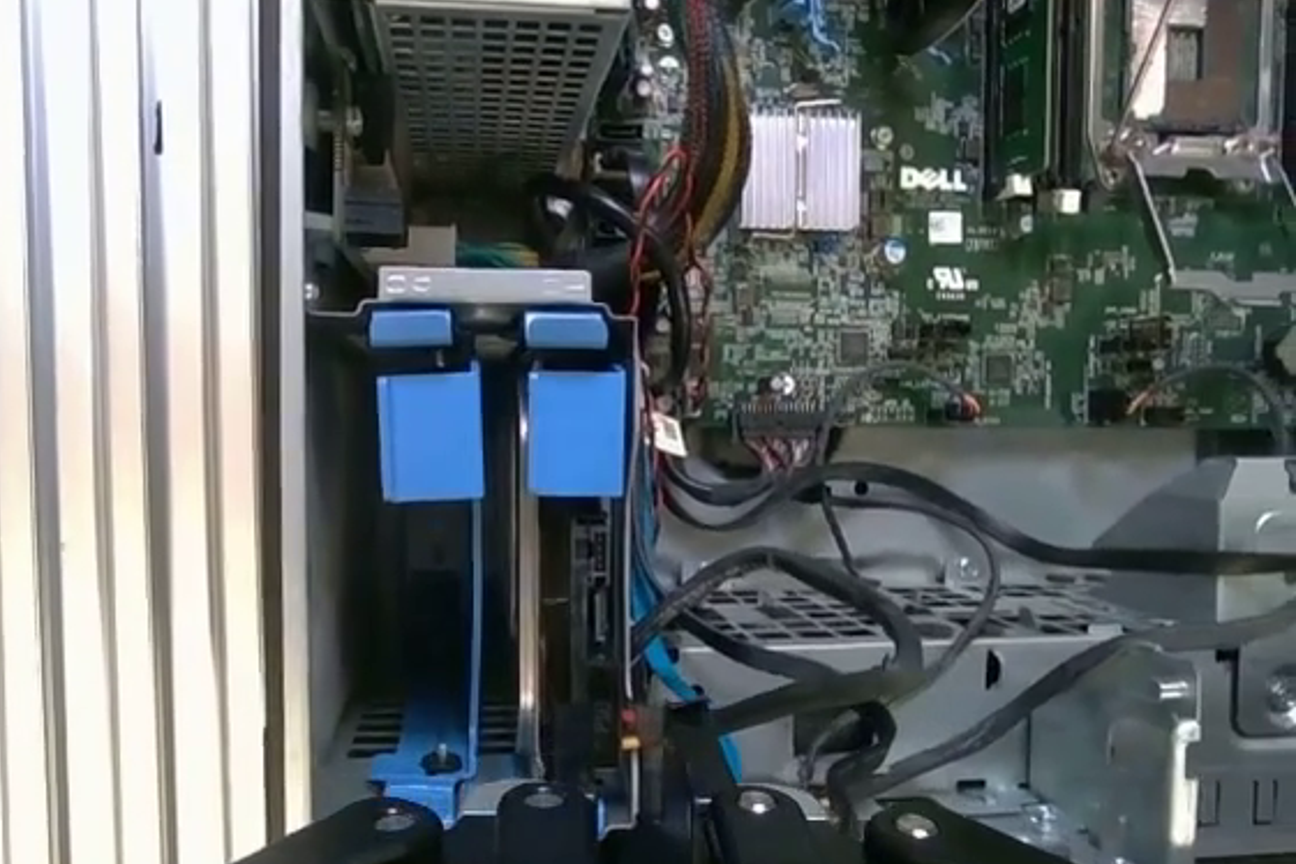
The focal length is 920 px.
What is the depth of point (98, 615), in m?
0.32
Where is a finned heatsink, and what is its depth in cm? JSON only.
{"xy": [802, 172], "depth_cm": 32.9}
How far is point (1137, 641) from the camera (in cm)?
22.8
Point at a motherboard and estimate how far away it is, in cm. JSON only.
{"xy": [906, 243], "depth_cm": 34.0}
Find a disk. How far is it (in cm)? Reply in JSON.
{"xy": [576, 430], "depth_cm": 19.2}
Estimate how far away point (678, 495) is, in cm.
34.3
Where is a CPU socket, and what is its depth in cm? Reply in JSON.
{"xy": [1193, 49], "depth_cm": 34.9}
